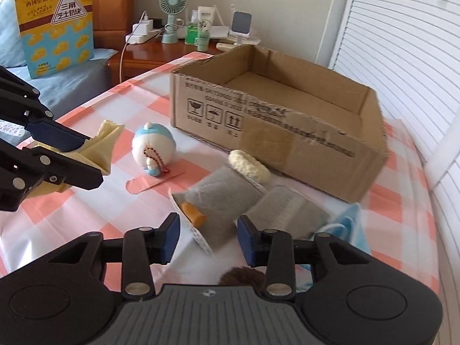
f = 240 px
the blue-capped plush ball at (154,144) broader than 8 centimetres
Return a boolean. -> False
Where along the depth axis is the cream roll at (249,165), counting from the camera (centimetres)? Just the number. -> 22.8
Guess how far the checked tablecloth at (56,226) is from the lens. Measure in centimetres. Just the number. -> 18.0
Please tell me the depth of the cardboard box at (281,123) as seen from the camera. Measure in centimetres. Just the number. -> 21.9
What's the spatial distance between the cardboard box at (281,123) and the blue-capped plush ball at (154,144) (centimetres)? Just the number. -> 12.2
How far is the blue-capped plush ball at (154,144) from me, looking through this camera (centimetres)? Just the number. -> 22.0
